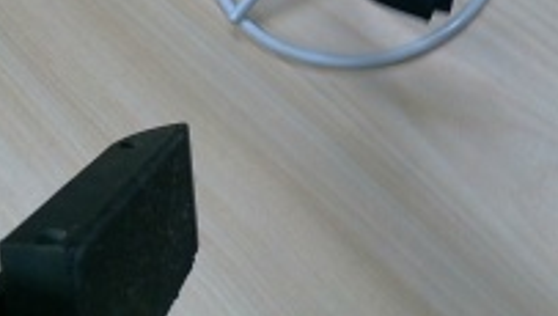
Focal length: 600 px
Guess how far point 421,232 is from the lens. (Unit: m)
0.222 metres

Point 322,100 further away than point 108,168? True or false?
true

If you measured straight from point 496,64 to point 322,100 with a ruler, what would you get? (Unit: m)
0.073 metres

